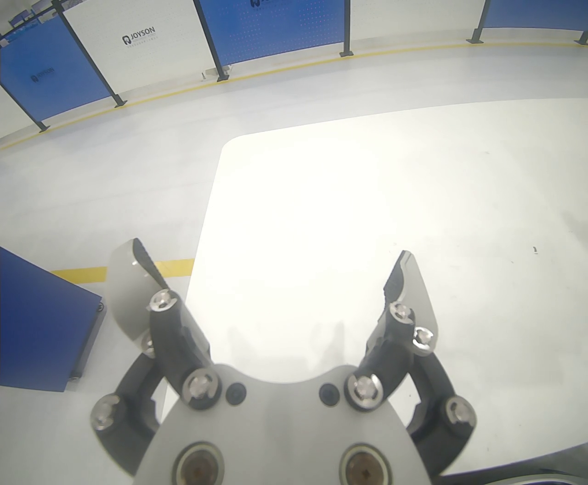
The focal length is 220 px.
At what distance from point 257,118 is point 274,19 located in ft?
4.376

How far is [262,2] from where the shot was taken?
213.3cm

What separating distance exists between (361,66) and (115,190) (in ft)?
8.779

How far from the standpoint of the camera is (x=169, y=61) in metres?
2.596

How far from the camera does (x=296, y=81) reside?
2303 millimetres

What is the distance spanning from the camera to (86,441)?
2.728 ft

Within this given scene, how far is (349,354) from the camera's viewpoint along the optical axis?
9.44 inches

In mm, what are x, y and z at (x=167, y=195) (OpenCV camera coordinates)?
(-852, -338, 1572)

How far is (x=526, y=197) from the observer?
1.035 ft

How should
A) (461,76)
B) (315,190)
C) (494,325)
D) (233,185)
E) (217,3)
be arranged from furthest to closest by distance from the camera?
(217,3) → (461,76) → (233,185) → (315,190) → (494,325)

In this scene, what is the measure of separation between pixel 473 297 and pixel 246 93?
2777 mm

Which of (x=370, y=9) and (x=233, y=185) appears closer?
(x=233, y=185)

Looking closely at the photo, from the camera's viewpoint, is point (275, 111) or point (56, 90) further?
point (56, 90)

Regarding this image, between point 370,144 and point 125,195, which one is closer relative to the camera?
point 370,144

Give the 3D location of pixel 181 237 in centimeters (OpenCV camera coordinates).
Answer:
(-62.7, -2.9, 131.9)

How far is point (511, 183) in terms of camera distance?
33.5 cm

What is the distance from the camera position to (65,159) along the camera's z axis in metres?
2.312

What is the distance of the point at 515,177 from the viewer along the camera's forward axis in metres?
0.341

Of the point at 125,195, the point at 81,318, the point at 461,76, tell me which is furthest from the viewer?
the point at 461,76

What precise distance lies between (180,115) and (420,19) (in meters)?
2.843

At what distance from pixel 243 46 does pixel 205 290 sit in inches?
127.77

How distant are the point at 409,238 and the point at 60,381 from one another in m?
1.476

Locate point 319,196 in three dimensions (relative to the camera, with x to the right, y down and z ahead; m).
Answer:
(0.059, -0.079, 0.382)
